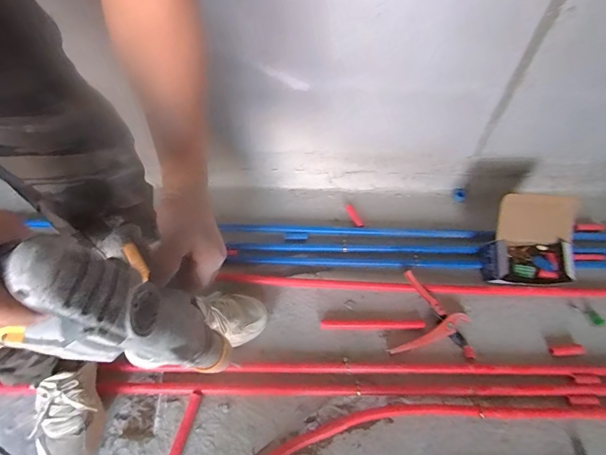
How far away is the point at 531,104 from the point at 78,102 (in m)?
0.89

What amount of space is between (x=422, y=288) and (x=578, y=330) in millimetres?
373

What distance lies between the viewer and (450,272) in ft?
3.17

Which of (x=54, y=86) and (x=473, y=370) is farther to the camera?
(x=473, y=370)

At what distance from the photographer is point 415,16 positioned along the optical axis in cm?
69.3

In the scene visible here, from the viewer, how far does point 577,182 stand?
44.77 inches

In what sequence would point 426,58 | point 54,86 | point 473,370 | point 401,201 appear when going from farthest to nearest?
point 401,201, point 473,370, point 426,58, point 54,86

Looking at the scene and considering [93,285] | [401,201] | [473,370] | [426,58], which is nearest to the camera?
[93,285]

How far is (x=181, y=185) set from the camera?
407 mm

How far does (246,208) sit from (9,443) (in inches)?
28.55

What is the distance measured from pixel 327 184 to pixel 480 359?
0.59 metres

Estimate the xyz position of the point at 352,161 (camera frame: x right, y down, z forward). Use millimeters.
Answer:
(131, -176, 1017)

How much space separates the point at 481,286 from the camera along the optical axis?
94.6cm

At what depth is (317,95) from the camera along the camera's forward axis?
0.87m

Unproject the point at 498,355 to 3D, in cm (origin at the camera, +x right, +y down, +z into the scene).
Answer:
(44.2, 29.0, 86.7)

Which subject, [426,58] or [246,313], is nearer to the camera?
[426,58]

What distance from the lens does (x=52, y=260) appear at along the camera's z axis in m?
0.25

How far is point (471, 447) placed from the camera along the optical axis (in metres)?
0.77

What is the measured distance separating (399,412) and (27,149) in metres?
0.79

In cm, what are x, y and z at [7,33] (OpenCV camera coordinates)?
(-27.9, -18.3, 36.2)

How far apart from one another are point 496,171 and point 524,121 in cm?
20.1

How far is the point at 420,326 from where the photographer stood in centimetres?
88.8

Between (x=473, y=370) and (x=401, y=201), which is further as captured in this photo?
(x=401, y=201)
